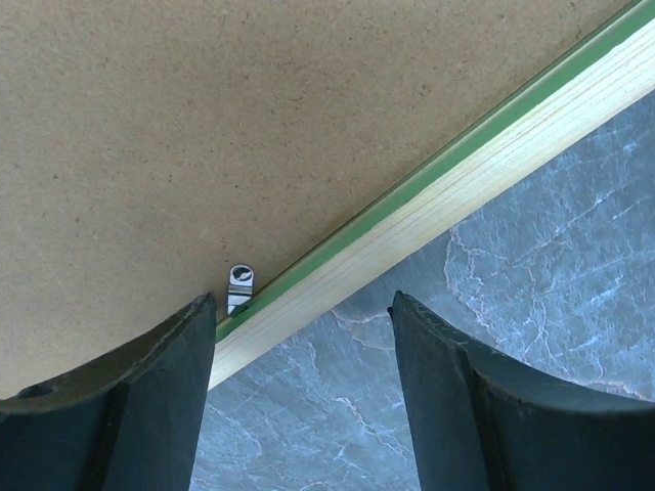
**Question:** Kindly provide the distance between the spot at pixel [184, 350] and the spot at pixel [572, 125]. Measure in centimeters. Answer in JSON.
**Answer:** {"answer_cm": 10.8}

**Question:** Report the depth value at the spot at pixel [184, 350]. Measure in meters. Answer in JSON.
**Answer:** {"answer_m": 0.108}

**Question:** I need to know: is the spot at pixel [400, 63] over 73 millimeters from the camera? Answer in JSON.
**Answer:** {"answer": true}

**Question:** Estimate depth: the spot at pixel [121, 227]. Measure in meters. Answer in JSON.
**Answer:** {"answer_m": 0.132}

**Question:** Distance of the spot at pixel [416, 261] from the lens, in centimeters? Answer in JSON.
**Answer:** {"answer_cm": 15.5}

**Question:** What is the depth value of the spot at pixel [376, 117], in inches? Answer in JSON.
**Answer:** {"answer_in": 4.5}

